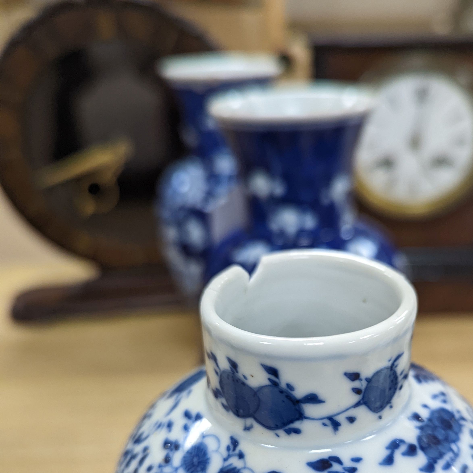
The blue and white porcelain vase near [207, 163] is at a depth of 95.7 centimetres.
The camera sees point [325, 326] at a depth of 59.6 centimetres.
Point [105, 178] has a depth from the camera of 104.5 centimetres.
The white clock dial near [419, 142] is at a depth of 102.2 centimetres.
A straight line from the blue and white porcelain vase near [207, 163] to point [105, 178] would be 14.1 centimetres long.
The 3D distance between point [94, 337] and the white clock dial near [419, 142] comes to 37.7 centimetres.
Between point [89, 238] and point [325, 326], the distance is 53.4 centimetres.
